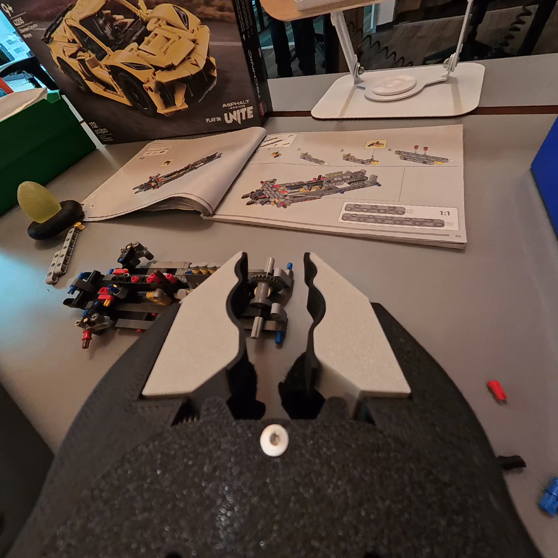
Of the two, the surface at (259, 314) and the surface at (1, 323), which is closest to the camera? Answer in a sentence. Of the two, the surface at (259, 314) and the surface at (1, 323), the one nearest the camera is the surface at (259, 314).
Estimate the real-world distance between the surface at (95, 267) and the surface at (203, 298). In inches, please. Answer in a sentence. The surface at (203, 298) lies at a distance from the surface at (95, 267) of about 10.5in.
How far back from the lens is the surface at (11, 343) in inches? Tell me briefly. The surface at (11, 343) is at a depth of 9.4in.
